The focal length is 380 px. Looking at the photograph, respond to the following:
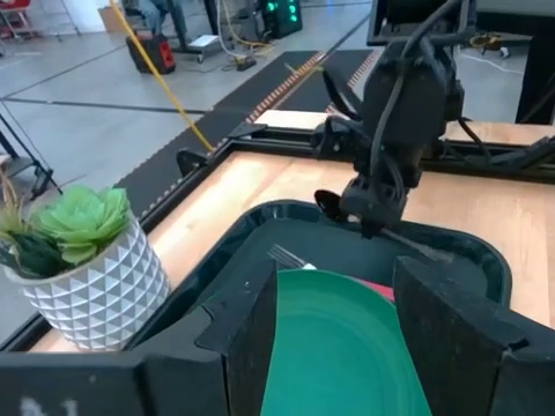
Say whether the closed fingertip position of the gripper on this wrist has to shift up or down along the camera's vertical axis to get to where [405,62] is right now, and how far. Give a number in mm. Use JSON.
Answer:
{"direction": "up", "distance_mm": 120}

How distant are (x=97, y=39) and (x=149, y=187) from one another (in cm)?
450.7

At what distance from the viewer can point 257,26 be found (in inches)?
180.04

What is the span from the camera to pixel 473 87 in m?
2.735

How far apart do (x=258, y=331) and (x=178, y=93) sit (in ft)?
12.447

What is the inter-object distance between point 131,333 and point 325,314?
0.216 meters

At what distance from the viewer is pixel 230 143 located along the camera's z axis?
752 mm

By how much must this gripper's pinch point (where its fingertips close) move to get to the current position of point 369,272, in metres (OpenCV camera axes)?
(0.095, 0.058, 0.342)

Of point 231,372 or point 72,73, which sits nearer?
point 231,372

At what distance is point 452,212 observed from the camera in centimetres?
50.5

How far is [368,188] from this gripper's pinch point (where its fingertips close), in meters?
0.240

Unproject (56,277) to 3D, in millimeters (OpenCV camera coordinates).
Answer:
(-207, 66, 362)

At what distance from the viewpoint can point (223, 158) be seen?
2.418ft

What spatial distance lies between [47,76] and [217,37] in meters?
2.244

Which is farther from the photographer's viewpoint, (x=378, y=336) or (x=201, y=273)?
(x=201, y=273)

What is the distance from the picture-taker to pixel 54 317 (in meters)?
0.392

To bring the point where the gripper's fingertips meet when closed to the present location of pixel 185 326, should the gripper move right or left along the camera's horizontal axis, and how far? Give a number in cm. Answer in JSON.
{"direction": "left", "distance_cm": 3.3}

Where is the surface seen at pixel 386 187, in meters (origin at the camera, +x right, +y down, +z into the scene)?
(0.099, -0.018, 0.334)

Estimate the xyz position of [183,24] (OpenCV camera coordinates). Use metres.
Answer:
(-1.077, -2.107, 4.375)

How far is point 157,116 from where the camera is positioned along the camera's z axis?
3240 millimetres

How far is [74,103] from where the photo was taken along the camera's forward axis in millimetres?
3928

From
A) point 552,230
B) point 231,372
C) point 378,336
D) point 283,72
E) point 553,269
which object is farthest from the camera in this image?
point 283,72

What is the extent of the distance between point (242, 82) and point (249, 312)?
3.653 meters

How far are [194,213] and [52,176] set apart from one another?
8.336 feet

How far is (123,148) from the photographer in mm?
2860

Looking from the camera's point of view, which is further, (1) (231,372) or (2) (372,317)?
(2) (372,317)

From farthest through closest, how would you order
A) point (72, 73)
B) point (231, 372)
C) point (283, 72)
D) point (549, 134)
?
point (72, 73) > point (283, 72) > point (549, 134) > point (231, 372)
